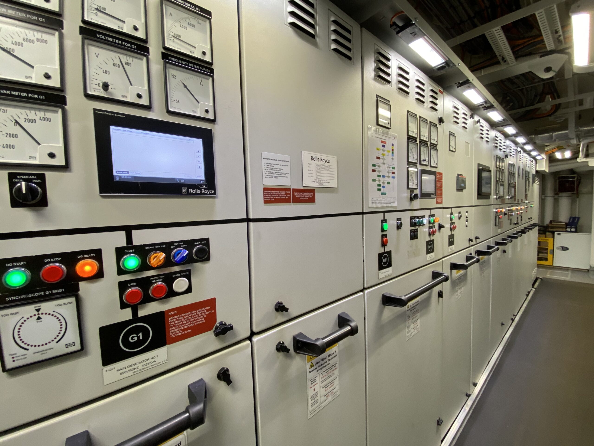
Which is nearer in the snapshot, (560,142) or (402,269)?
(402,269)

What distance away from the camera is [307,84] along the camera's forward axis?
90cm

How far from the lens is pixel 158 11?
0.59m

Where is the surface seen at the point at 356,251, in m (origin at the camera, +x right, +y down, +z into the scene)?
(0.27, 0.13, 1.10)

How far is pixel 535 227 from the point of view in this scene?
15.6 ft

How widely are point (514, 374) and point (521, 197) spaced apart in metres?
2.76

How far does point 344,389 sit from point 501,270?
2899 mm

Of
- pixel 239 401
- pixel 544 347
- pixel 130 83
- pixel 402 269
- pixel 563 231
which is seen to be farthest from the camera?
pixel 563 231

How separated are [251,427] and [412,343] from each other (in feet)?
3.60

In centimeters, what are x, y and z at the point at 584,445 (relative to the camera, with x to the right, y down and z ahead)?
(217, 168, 181)

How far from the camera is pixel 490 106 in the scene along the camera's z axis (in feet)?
7.04

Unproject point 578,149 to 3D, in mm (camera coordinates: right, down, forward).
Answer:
(6155, -1603, 5227)

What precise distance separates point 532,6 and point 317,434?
2.56 m

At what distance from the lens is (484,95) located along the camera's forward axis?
1.92 m

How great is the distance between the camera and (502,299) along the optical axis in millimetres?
2973

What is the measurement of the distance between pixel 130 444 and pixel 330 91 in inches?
47.9

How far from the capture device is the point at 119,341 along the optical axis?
21.7 inches

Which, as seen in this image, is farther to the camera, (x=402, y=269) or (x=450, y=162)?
(x=450, y=162)

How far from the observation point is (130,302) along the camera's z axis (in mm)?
553

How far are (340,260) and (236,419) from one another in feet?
2.13

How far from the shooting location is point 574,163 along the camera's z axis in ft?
18.2

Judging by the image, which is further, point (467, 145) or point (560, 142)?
point (560, 142)

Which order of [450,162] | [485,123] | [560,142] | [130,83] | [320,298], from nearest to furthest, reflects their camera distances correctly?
[130,83] < [320,298] < [450,162] < [485,123] < [560,142]
